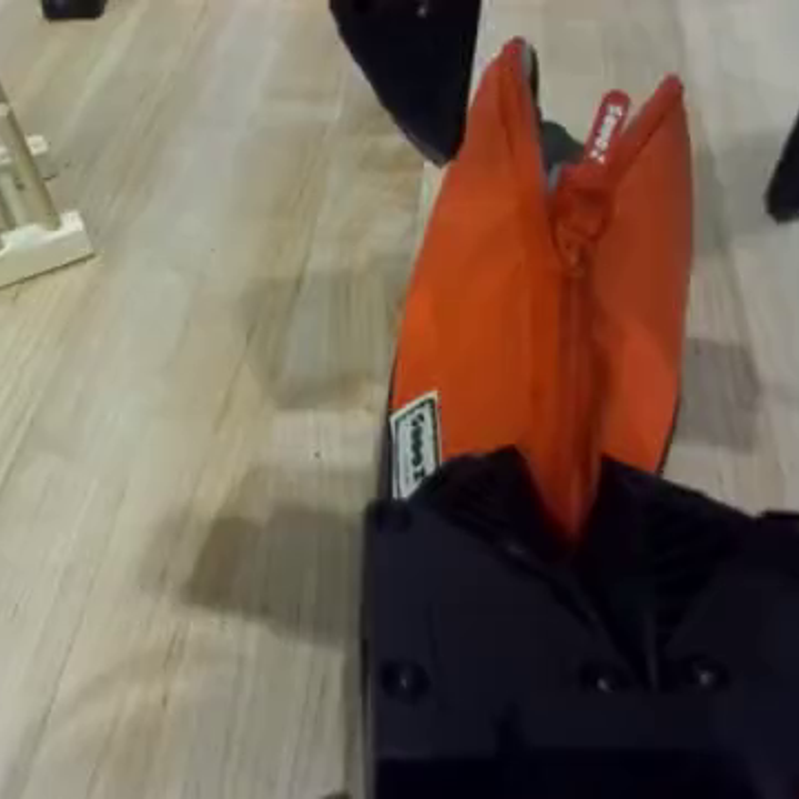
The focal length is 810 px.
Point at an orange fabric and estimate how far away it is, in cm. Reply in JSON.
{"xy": [547, 296], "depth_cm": 20.3}
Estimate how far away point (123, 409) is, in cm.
30.9
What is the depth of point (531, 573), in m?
0.138
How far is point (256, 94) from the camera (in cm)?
43.6
